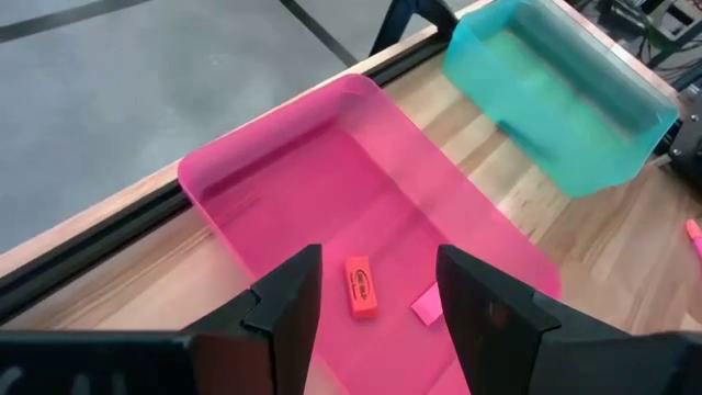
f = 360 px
Question: In gripper terms, how much left/right and up/down until the tool tip points at the pink eraser at (428, 308)?
Answer: right by 54 millimetres and down by 136 millimetres

Question: Self-check: in my camera frame, up or down to aim at the orange eraser at (359, 279)?
Answer: down

Question: Which way to the pink bin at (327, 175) from the tool tip, left or right?
Answer: left

Question: Given the gripper's current pointing direction, how far ahead of the fingertips is the orange eraser at (359, 279)?
Answer: approximately 164 millimetres

Question: How far does the pink bin lie from the point of view of this shot?
Answer: approximately 342 millimetres

Question: How far ahead of the fingertips, along the gripper's axis, is the pink eraser at (428, 308)?
Answer: approximately 159 millimetres

